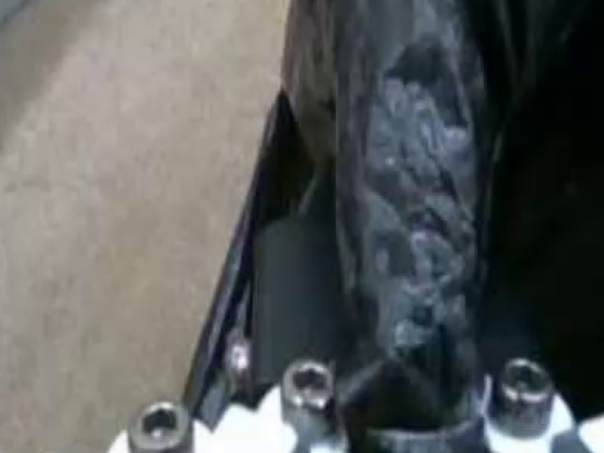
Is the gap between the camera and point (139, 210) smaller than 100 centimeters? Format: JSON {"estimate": true}
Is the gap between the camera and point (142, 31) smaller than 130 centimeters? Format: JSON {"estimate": true}
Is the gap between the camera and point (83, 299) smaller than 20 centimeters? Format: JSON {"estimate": false}
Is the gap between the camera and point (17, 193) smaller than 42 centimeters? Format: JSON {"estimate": false}
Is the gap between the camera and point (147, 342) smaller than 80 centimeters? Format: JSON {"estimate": true}
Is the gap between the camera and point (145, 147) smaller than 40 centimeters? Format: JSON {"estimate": false}
